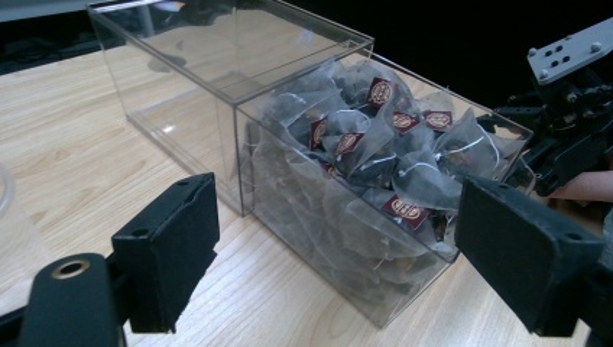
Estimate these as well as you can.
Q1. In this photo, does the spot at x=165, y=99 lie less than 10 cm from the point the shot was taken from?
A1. No.

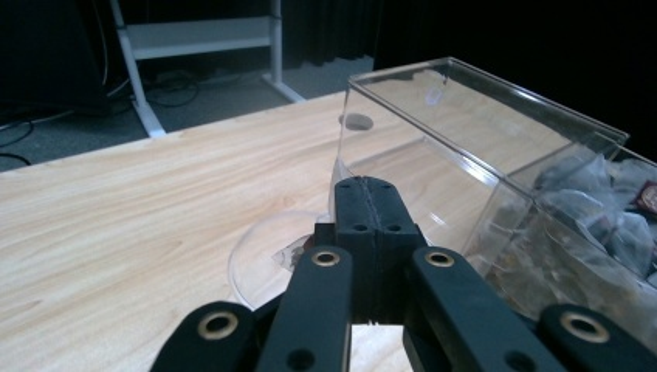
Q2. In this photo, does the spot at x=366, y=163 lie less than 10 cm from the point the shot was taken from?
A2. No.

